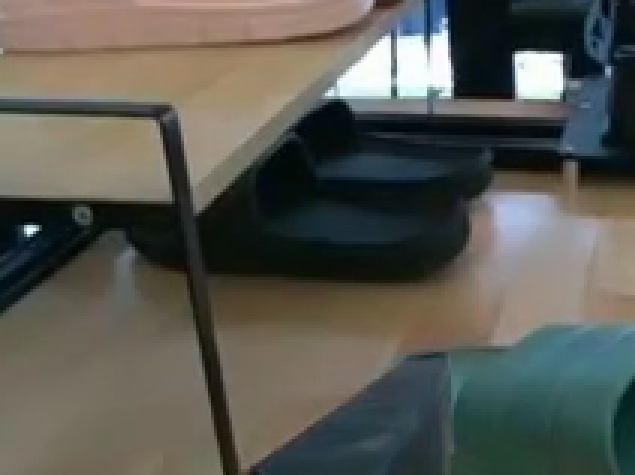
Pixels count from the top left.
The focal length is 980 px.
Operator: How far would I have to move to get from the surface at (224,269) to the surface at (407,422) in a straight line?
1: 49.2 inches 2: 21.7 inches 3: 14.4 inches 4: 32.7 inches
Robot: 2: 21.7 inches
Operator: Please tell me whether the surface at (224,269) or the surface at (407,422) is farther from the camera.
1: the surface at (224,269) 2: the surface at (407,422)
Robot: 1: the surface at (224,269)
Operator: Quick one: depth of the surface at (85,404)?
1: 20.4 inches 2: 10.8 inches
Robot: 1: 20.4 inches
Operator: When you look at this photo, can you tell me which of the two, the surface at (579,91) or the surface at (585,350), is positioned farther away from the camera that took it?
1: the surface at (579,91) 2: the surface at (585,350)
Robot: 1: the surface at (579,91)
